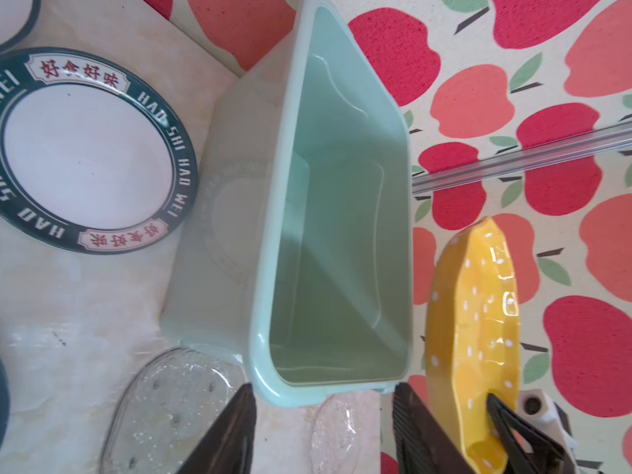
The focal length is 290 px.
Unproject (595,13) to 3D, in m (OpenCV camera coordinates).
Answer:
(0.364, -0.272, 0.356)

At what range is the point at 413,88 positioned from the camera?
1.606ft

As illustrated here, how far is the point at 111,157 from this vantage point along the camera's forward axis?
0.988 ft

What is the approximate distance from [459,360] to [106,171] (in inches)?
13.84

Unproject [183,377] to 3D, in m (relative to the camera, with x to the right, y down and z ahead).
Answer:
(-0.147, 0.146, 0.331)

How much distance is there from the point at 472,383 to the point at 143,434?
1.033 feet

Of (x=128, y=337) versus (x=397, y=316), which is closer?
(x=128, y=337)

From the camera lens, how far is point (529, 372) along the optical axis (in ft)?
1.810

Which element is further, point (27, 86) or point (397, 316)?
point (397, 316)

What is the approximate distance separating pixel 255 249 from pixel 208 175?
0.182 meters

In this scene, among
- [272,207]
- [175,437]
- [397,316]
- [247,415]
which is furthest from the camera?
[397,316]

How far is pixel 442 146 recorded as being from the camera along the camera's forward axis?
0.634 m

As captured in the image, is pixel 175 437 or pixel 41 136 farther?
pixel 175 437

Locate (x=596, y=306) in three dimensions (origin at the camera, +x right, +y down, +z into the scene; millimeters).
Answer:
(512, 119, 510)

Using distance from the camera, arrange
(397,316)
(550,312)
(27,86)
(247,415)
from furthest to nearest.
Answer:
(550,312) → (397,316) → (27,86) → (247,415)

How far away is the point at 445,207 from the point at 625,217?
0.326 meters

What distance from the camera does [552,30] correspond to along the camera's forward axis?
1.246 ft

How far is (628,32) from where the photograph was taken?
1.229ft

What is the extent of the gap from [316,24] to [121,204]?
0.879 feet

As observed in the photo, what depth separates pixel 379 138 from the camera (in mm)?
444

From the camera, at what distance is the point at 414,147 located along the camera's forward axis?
645 mm

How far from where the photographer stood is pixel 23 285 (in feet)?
0.800

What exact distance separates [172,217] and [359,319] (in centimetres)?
27.0
